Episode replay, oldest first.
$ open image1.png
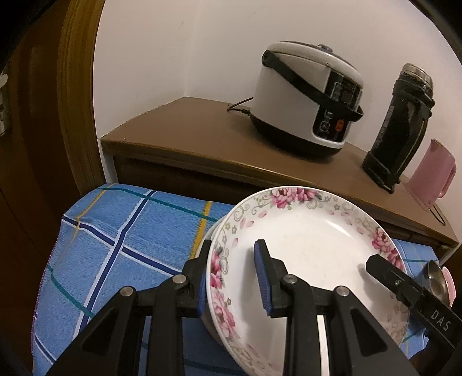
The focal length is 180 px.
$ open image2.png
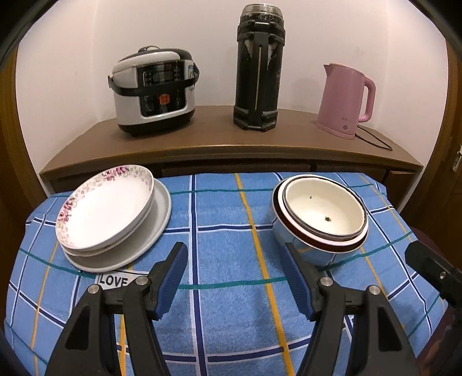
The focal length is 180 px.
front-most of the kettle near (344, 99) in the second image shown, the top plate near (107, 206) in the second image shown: the top plate
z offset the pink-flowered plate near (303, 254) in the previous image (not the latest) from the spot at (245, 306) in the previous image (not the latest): 1.6 inches
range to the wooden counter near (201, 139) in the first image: 10.6 inches
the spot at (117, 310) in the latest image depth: 2.4 inches
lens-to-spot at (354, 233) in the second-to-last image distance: 5.9 inches
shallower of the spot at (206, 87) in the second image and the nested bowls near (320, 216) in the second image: the nested bowls near (320, 216) in the second image
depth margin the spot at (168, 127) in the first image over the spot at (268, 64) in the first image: 2.5 inches
